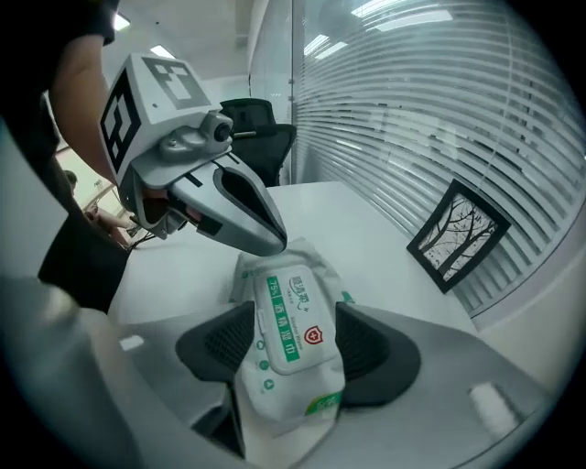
Checking: how far is pixel (x=330, y=158) from my camera right now? Give it in mm. Answer in a sentence.
I'd say 543 mm.
Which is the more faraway one, the lid at (x=288, y=310) or pixel (x=329, y=212)? Answer in a sentence.
It's pixel (x=329, y=212).
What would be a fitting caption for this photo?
Two grippers handling a pack in an office
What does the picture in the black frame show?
It shows dark, bare tree branches against a pale background.
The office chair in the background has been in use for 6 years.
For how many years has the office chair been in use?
The office chair has been in use for 6 years.
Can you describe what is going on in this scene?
A gripper is closing around a soft white and green pack on a white table, while a second hand-held gripper with black-and-white square markers reaches in from the upper left. A person in dark clothing stands at the left. Behind the table are an office chair, a glass partition with blinds and a black-framed picture.
